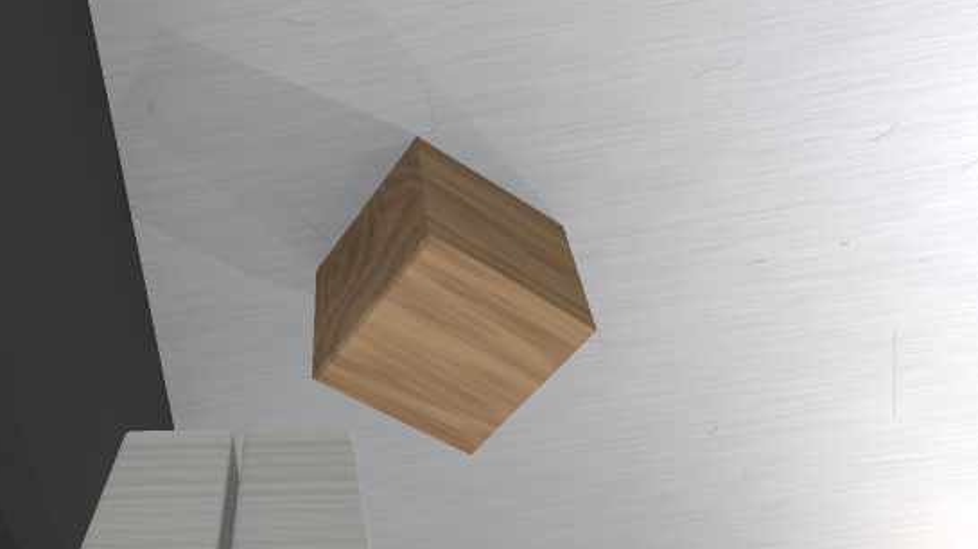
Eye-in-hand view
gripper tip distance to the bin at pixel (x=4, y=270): 6 centimeters
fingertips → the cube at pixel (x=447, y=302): 8 centimeters
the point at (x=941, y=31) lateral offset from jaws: right: 12 centimeters
